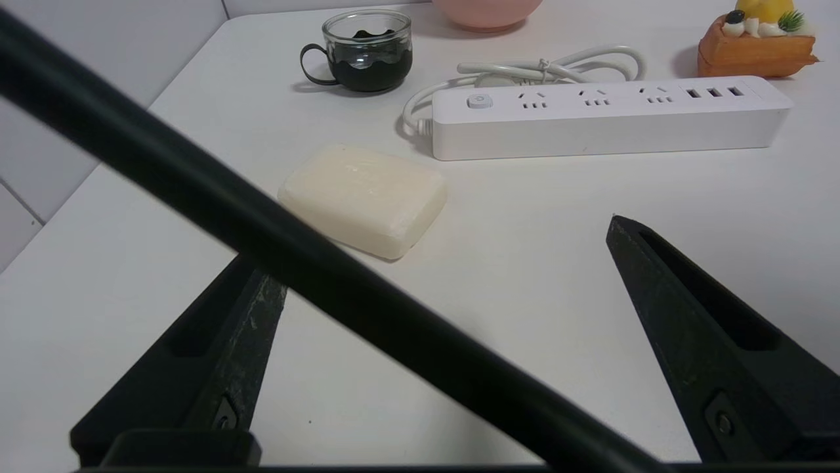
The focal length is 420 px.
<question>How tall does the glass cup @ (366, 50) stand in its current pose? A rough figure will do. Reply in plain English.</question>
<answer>I'd say 5 centimetres.</answer>
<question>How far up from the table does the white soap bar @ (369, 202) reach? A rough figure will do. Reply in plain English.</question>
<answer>Its top is 3 centimetres up.</answer>
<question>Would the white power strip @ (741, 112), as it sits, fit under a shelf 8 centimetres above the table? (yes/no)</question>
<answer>yes</answer>
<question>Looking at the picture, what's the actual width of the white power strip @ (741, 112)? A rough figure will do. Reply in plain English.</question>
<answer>Just about 5 centimetres.</answer>
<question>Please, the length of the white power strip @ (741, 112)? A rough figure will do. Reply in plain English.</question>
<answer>It measures roughly 23 centimetres.</answer>
